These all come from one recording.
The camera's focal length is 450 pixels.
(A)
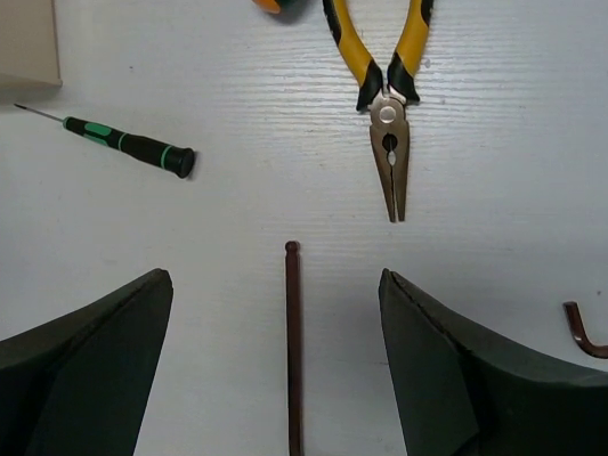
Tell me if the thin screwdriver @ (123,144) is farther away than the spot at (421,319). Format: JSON {"result": true}
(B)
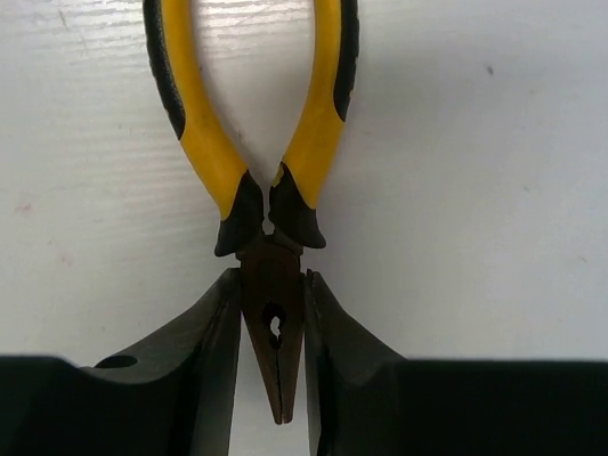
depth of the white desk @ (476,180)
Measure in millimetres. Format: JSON {"result_mm": 157}
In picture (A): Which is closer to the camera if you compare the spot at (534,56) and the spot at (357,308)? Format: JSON {"result": "spot at (534,56)"}
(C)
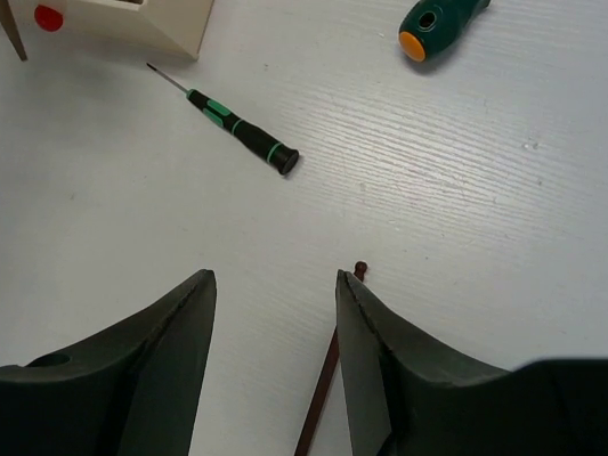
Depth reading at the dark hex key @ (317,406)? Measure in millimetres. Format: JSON {"result_mm": 298}
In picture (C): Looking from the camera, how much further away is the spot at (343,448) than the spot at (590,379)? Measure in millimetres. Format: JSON {"result_mm": 260}
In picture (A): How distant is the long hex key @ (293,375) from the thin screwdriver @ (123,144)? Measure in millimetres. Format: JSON {"result_mm": 186}
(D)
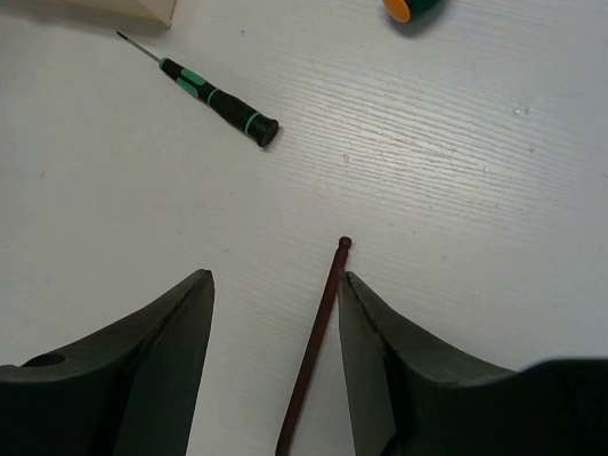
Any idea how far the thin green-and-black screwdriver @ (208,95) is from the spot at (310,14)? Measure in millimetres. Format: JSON {"result_mm": 86}
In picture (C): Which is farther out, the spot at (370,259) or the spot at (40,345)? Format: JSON {"result": "spot at (40,345)"}
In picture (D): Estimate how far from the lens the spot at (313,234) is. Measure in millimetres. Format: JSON {"result_mm": 289}
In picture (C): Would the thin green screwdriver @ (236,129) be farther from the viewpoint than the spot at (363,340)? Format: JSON {"result": true}
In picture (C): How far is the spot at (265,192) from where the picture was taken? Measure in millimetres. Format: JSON {"result_mm": 319}
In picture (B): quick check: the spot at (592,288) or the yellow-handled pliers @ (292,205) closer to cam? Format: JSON {"result": "yellow-handled pliers @ (292,205)"}
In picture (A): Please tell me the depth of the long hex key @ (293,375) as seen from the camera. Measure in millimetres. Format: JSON {"result_mm": 288}
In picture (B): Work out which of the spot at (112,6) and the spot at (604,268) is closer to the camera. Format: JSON {"result": "spot at (112,6)"}
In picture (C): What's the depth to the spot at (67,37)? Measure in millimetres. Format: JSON {"result_mm": 370}
